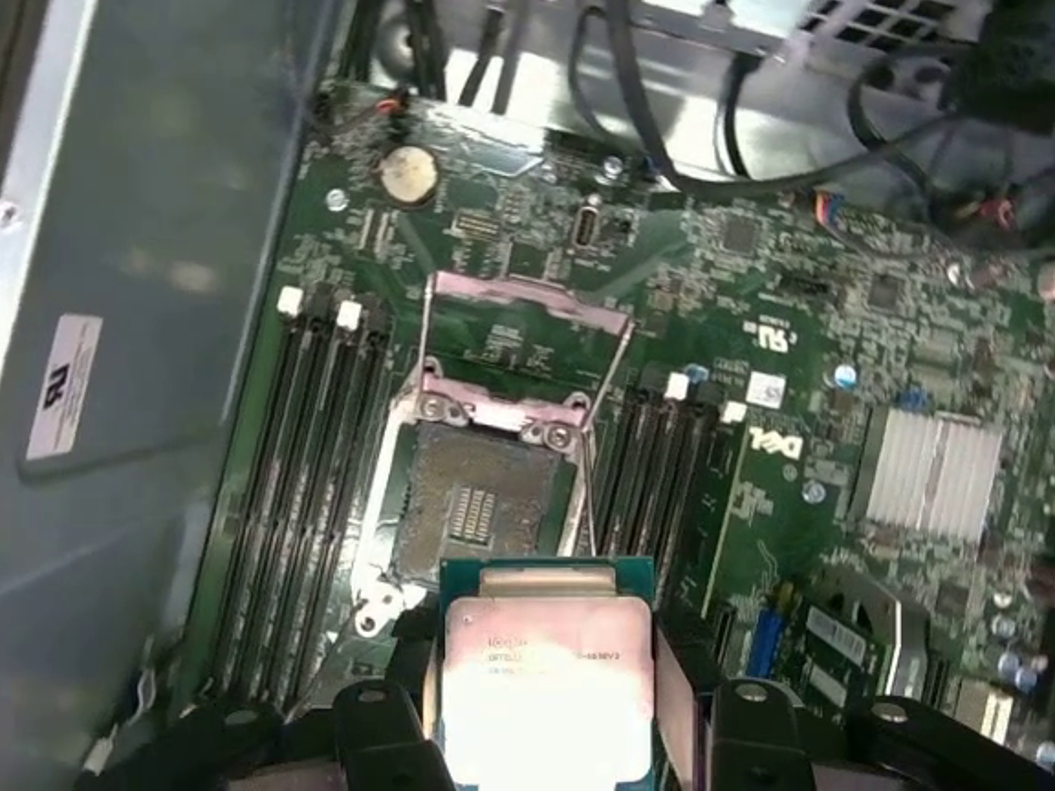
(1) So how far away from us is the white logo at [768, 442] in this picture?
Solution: 0.269 metres
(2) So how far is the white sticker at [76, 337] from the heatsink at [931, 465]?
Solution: 0.271 metres
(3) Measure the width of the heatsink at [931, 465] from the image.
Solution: 0.046 metres
